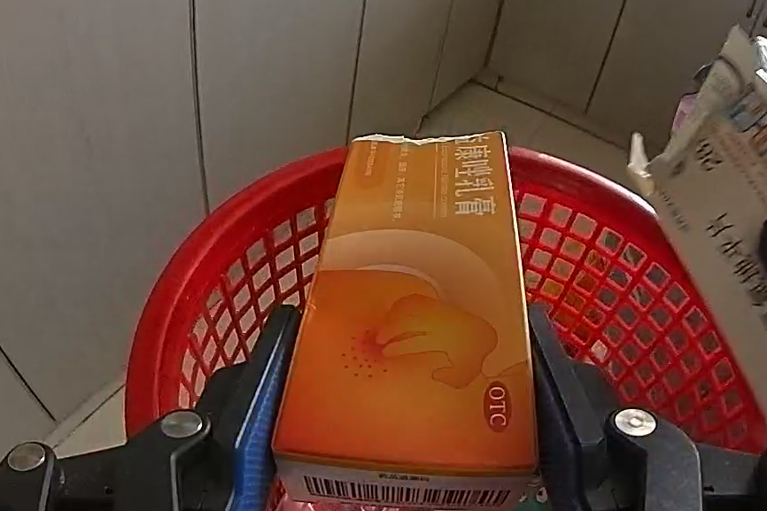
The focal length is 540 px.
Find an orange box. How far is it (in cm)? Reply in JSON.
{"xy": [410, 397], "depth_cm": 9.2}
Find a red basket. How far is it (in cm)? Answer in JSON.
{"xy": [626, 308], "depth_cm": 21.9}
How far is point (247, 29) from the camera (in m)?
0.709
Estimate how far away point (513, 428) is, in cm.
8.6
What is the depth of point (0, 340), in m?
0.507
